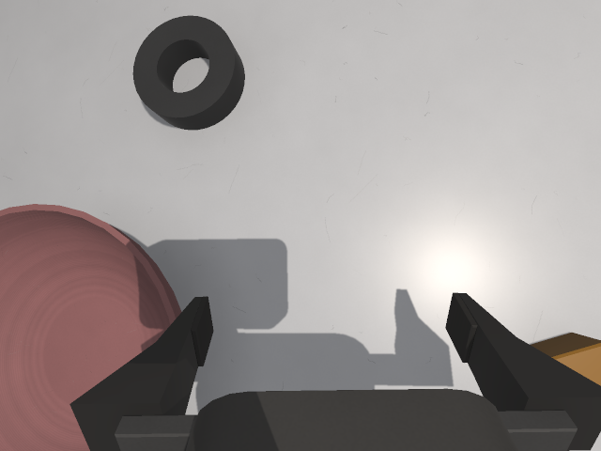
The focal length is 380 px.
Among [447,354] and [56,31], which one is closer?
[447,354]

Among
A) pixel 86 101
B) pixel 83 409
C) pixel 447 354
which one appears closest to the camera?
pixel 83 409

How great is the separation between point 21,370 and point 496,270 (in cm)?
27.3

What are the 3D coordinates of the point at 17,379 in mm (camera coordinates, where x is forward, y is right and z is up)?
(220, -165, -89)

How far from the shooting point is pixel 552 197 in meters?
0.19

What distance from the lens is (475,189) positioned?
0.20m

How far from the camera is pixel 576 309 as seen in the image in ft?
0.61

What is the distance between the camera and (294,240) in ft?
0.70

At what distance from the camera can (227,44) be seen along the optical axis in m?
0.21

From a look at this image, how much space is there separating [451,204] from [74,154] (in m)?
0.23

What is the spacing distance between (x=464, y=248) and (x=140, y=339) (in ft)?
0.61

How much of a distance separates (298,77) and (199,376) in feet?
0.59

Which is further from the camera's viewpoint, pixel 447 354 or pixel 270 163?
pixel 270 163

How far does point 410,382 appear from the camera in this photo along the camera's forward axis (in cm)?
19.4

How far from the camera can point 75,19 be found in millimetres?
254

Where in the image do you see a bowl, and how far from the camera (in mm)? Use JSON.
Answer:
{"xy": [69, 318], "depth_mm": 224}

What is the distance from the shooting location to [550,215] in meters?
0.19

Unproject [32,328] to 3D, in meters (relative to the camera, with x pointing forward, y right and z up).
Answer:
(0.225, -0.159, -0.061)
